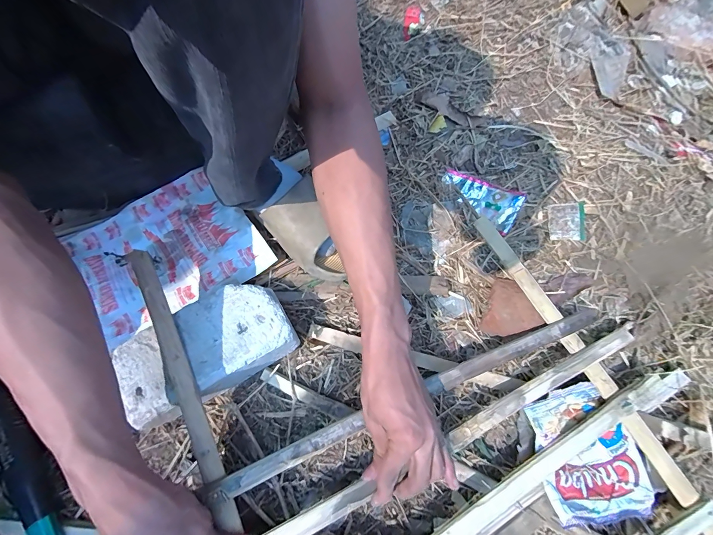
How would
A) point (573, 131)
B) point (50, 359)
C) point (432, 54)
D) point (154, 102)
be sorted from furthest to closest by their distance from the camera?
point (432, 54), point (573, 131), point (154, 102), point (50, 359)

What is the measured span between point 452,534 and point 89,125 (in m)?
0.594

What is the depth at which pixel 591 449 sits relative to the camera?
35.6cm

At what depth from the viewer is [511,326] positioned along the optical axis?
0.399 metres

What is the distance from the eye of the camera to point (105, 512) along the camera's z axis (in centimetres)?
23.5

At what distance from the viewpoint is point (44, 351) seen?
0.238 metres

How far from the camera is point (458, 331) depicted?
44.4cm

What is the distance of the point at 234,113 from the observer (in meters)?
0.200

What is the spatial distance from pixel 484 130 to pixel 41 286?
603 mm

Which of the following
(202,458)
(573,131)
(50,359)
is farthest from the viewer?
(573,131)

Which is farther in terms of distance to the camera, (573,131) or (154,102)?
(573,131)

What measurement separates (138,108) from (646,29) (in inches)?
32.95

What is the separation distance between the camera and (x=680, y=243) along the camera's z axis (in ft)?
1.491

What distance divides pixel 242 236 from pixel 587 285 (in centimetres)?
49.5

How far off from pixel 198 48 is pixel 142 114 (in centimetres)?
30.7

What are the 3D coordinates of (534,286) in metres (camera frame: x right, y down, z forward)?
(0.231, 0.025, 0.411)

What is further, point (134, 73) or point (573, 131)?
point (573, 131)

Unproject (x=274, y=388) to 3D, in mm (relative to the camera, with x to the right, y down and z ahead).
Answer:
(-106, 157, 413)

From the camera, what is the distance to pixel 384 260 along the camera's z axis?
0.315 m

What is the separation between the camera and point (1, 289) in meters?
0.229

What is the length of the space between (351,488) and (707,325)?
485 mm

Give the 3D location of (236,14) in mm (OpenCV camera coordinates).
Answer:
(-52, -109, 137)

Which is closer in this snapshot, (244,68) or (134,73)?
(244,68)
